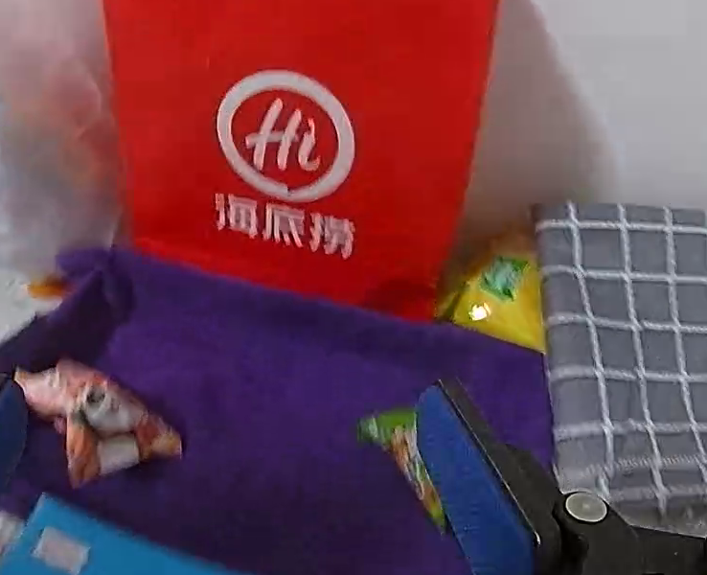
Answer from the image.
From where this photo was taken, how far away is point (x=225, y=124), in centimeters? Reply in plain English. From the viewpoint of this photo, point (x=225, y=124) is 34.0cm away.
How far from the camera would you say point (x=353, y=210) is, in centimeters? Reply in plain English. Point (x=353, y=210) is at a depth of 36.5cm.
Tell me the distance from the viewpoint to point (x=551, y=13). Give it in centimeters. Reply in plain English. Point (x=551, y=13) is at a depth of 37.0cm.
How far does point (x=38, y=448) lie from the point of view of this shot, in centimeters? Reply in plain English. From the viewpoint of this photo, point (x=38, y=448) is 31.4cm away.
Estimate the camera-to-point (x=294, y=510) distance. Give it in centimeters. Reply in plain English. Along the camera's viewing axis, point (x=294, y=510) is 32.5cm out.
